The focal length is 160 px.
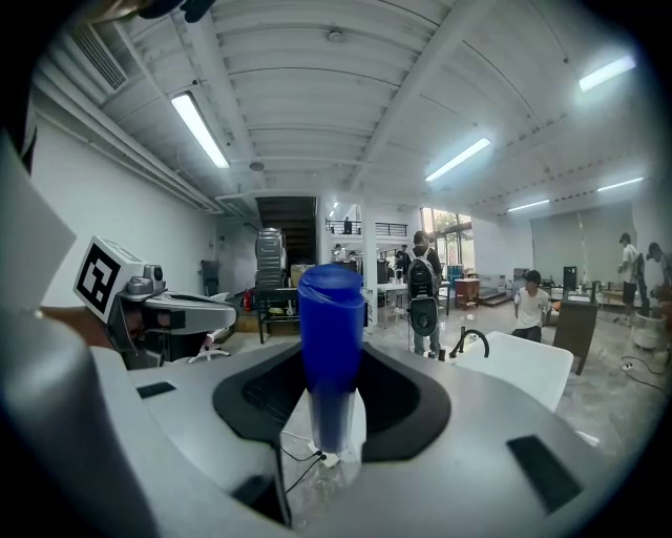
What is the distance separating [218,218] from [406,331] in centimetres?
528.4

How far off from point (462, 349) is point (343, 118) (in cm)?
253.5

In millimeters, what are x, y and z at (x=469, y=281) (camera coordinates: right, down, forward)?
(3433, 387, 3374)

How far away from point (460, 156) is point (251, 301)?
4375 mm

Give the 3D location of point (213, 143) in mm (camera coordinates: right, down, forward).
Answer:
(-1332, -1335, 1213)

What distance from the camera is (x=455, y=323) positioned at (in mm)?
2658

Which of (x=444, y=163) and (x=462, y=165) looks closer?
(x=444, y=163)

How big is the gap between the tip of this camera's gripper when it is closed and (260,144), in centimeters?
264.1

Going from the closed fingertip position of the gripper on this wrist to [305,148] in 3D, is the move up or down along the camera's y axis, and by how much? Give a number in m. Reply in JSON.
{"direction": "up", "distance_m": 1.765}

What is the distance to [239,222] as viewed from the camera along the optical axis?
14.631 feet

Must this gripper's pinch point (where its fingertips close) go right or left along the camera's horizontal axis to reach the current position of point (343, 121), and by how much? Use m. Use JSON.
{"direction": "right", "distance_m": 0.101}

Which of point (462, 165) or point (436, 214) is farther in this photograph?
point (436, 214)

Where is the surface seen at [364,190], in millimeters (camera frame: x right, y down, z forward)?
(595, -1558, 3086)

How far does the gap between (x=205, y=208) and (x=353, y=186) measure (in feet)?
10.97

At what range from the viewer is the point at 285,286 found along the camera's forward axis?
3.19 meters

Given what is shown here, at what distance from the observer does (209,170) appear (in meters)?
2.11

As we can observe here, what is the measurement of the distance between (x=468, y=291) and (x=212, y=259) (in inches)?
261.17

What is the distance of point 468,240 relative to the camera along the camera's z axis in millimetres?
4432

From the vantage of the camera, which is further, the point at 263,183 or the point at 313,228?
the point at 313,228

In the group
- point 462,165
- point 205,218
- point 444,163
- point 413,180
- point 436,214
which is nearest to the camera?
point 444,163

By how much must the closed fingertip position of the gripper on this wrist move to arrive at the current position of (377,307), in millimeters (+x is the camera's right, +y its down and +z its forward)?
(898, 838, 3203)

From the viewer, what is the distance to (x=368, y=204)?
309.3cm

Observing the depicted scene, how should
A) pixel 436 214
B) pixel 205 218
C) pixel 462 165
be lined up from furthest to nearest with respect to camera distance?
1. pixel 436 214
2. pixel 205 218
3. pixel 462 165

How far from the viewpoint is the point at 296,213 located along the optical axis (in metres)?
3.70

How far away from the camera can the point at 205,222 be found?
3.14m

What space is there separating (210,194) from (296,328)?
3.48m

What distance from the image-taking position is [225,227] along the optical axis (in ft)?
13.47
